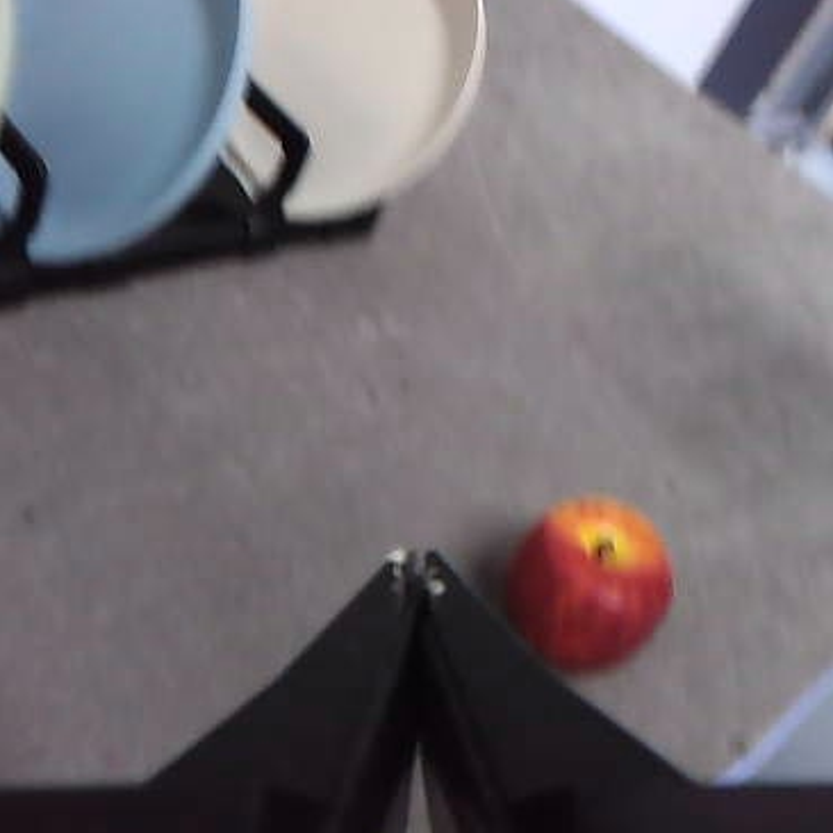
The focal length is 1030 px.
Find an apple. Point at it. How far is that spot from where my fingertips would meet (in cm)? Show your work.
Where the fingertips would meet: at (414, 587), depth ≈ 13.3 cm
Apple: at (588, 595), depth ≈ 43.0 cm
Ahead = object depth - fingertip depth = 43.0 - 13.3 = 29.7 cm
Right of the fingertips ≈ 7.2 cm
Down from the fingertips ≈ 6.3 cm
Distance = √(ahead² + right² + down²) = √(29.7² + 7.2² + 6.3²) = 31.2 cm
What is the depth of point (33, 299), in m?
0.508
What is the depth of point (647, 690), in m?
0.477
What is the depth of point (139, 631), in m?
0.404
